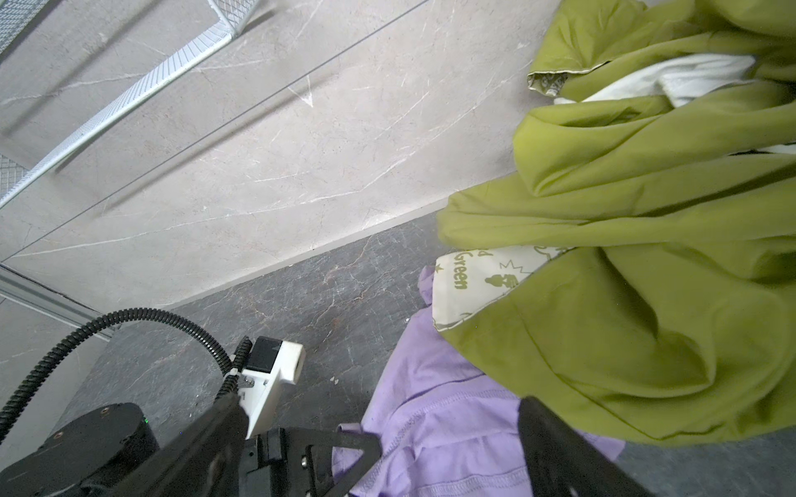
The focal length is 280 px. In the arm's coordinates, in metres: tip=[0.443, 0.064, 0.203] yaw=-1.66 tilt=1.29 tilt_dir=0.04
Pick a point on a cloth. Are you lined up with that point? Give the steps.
Cloth: at (440, 415)
Spot straight below the gripper: (477, 485)
Offset right in the image: about -0.018 m
Offset up in the image: about 0.044 m
Image right, in the arm's axes = (cos(yaw), sin(yaw)) = (cos(-1.66), sin(-1.66)) = (-0.089, -0.996)
Image up, in the arm's axes = (-sin(yaw), cos(yaw)) = (0.996, -0.089)
Move = offset right * image right + offset up * image up = -0.018 * (-0.089, -0.996) + 0.044 * (0.996, -0.089) = (0.045, 0.014) m
Goal = tip + move = (0.443, 0.064) + (0.045, 0.014) = (0.488, 0.078) m
Distance to move = sqrt(0.045^2 + 0.014^2) = 0.047 m
Lined up (within 0.02 m)? 0.047 >= 0.02, so no
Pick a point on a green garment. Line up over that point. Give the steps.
Green garment: at (645, 334)
Spot straight below the gripper: (477, 485)
Offset right in the image: about 0.133 m
Offset up in the image: about 0.058 m
Image right, in the arm's axes = (cos(yaw), sin(yaw)) = (cos(-1.66), sin(-1.66)) = (-0.089, -0.996)
Image up, in the arm's axes = (-sin(yaw), cos(yaw)) = (0.996, -0.089)
Move = offset right * image right + offset up * image up = 0.133 * (-0.089, -0.996) + 0.058 * (0.996, -0.089) = (0.046, -0.138) m
Goal = tip + move = (0.443, 0.064) + (0.046, -0.138) = (0.489, -0.074) m
Distance to move = sqrt(0.046^2 + (-0.138)^2) = 0.145 m
Lined up already (within 0.02 m)? 0.145 >= 0.02, so no
